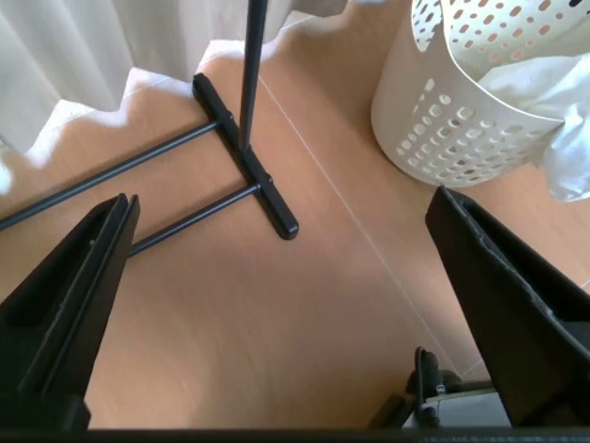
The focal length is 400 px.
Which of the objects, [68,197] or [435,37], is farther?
[68,197]

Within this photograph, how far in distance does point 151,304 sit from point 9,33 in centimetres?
50.3

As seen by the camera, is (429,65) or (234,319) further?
(234,319)

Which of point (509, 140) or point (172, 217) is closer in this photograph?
point (509, 140)

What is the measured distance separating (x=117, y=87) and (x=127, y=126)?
85 millimetres

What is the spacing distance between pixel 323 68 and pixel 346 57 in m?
0.065

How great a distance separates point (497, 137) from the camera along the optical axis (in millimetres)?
650

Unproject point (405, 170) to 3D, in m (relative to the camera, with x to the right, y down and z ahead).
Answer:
(0.227, -0.108, 0.869)

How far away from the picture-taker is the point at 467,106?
0.614 meters

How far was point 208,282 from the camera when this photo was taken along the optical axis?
75.5cm

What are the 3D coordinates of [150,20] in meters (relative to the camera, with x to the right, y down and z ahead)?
(-0.260, -0.362, 0.696)

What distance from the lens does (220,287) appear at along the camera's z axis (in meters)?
0.757

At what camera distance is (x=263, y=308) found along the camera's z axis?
2.492 ft

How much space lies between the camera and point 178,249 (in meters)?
0.764

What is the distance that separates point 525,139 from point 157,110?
27.02 inches

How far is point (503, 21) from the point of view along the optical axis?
2.822ft

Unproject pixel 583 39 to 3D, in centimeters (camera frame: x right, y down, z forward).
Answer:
(52.2, -33.1, 78.9)

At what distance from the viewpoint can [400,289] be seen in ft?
2.679

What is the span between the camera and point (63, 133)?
793 millimetres

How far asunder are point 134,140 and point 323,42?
504 mm

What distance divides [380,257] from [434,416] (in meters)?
0.359
